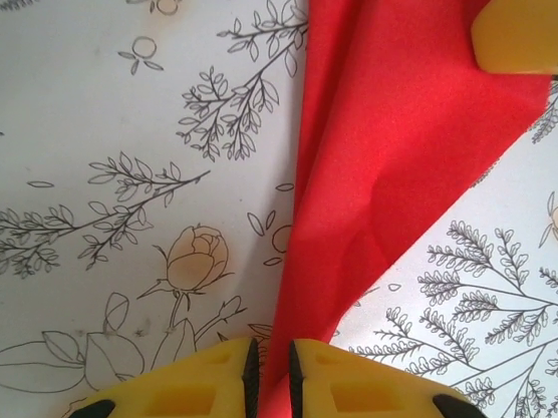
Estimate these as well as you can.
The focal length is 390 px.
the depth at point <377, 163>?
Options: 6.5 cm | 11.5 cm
11.5 cm

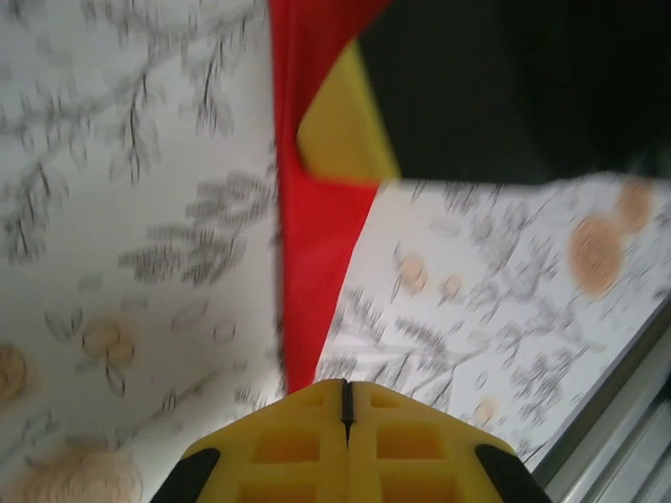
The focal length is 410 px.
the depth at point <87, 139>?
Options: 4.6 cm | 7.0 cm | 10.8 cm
10.8 cm

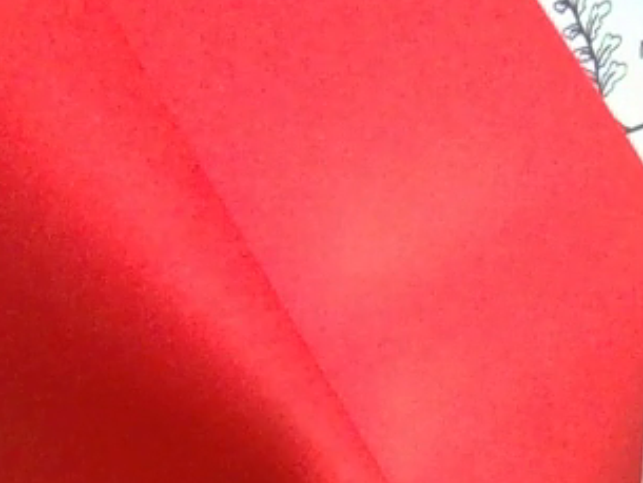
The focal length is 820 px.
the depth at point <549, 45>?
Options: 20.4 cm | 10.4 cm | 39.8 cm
10.4 cm

